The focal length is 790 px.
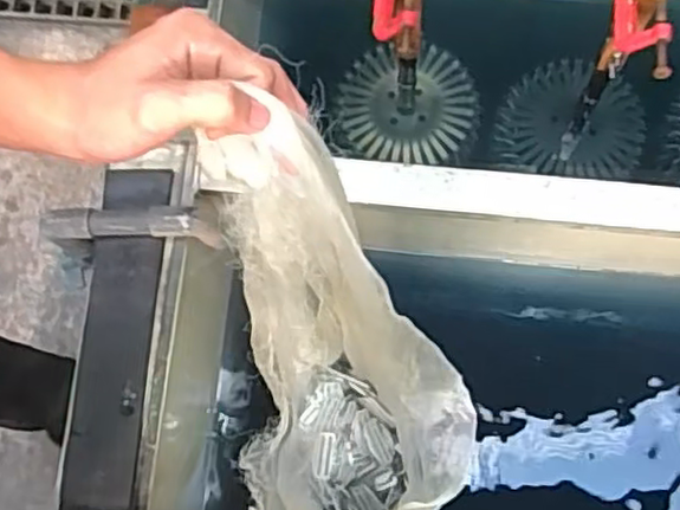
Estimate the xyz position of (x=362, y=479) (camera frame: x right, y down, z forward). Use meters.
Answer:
(0.029, 0.290, 1.003)

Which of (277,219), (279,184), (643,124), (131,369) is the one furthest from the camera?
(643,124)

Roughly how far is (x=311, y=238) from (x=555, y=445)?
72.5 centimetres

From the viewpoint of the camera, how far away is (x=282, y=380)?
0.741 metres

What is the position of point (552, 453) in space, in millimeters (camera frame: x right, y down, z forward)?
(295, 276, 1068)

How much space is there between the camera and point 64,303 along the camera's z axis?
1321 millimetres

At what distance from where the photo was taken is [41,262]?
53.00 inches

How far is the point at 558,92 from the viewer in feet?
4.021

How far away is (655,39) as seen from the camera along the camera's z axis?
828 mm

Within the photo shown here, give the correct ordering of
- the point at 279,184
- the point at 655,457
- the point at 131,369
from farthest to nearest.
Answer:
1. the point at 655,457
2. the point at 131,369
3. the point at 279,184

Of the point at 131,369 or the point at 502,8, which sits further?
the point at 502,8

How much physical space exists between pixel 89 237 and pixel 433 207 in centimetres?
37.2

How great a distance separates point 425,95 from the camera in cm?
122.0

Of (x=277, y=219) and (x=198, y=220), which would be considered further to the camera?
(x=198, y=220)

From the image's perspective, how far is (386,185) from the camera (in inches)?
34.38

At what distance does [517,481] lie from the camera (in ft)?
3.434

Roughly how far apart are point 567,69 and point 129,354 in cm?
80.1

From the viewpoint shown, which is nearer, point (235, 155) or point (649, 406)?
point (235, 155)

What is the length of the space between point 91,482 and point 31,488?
1.726ft

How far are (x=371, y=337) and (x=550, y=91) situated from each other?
2.498 ft

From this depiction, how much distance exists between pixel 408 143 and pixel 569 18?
395 mm

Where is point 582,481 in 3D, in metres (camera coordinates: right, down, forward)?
(0.329, 0.306, 1.042)

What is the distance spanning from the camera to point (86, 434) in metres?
0.815
